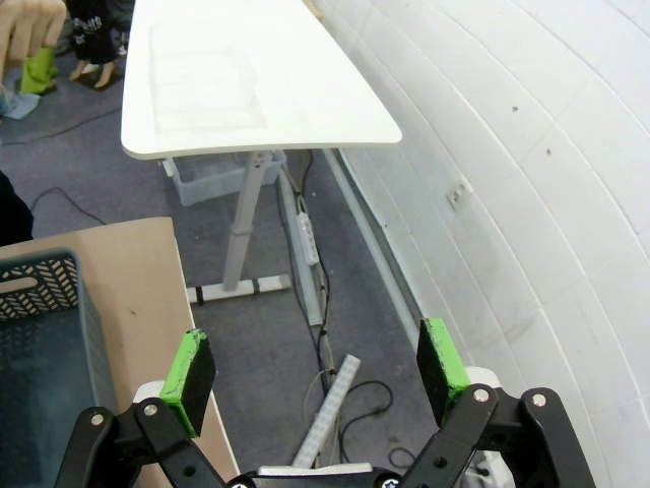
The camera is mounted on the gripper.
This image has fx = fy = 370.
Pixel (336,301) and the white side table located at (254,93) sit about 1.02 m from each other.
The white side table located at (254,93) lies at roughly 0.75 m from the camera.
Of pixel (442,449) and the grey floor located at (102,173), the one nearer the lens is pixel (442,449).
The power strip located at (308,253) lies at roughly 1.62 m from the camera.
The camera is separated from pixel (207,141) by 0.63 m.
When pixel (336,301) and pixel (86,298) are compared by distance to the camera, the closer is pixel (86,298).
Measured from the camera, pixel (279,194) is 1.80 m away.
